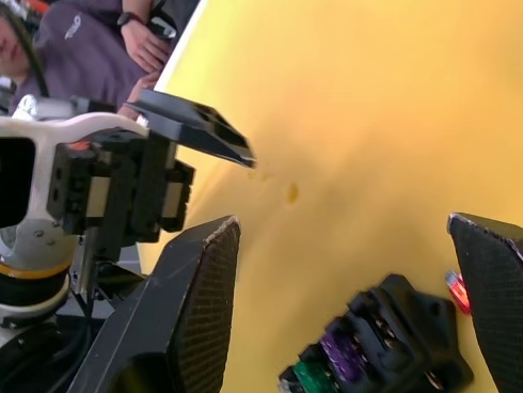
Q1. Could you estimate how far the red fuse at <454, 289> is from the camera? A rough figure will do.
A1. I'd estimate 6 inches.

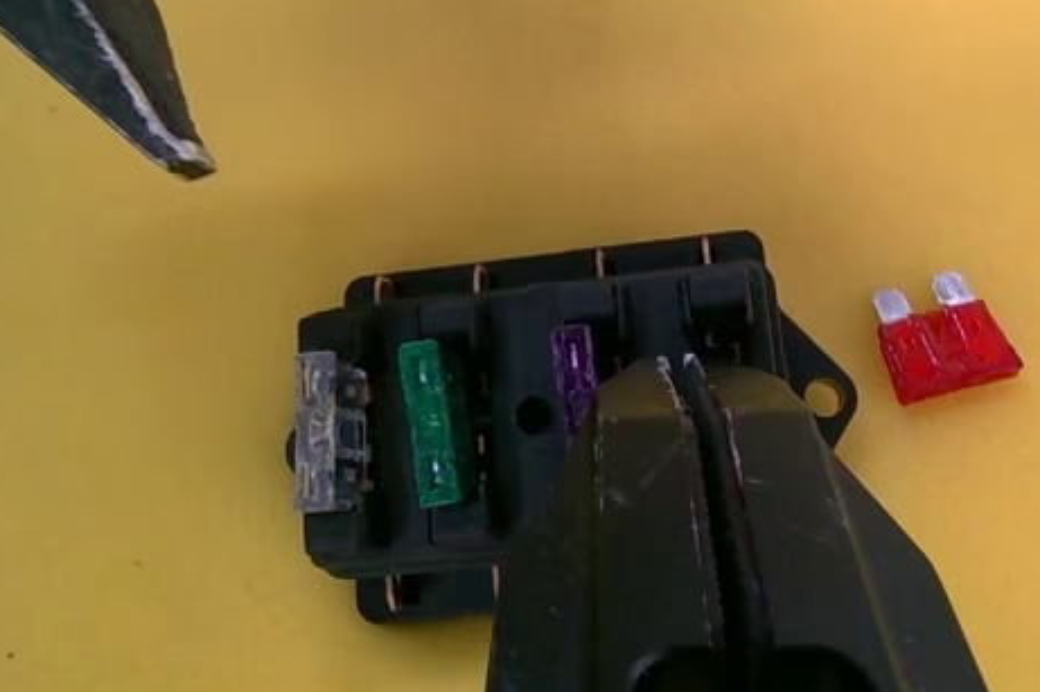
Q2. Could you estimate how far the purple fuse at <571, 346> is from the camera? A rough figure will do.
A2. I'd estimate 5 inches.

